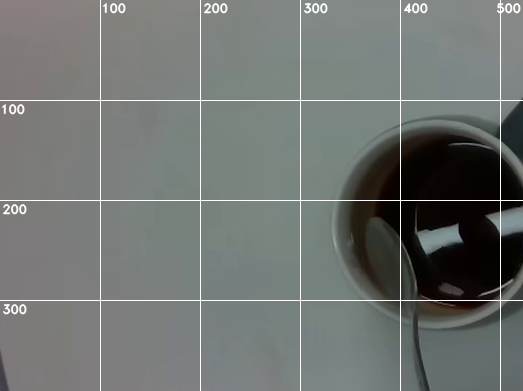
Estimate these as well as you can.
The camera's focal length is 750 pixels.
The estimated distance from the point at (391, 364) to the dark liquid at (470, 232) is 3 inches.
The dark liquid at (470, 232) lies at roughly 14 inches from the camera.
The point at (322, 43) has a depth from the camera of 15 inches.
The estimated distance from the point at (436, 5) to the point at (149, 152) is 7 inches.
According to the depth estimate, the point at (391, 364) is 15 inches from the camera.
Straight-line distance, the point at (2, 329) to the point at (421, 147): 11 inches.
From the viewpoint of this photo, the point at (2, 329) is 18 inches away.
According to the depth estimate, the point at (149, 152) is 17 inches from the camera.
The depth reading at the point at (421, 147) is 13 inches.
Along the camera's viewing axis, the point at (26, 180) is 18 inches out.
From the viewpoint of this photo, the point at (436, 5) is 14 inches away.
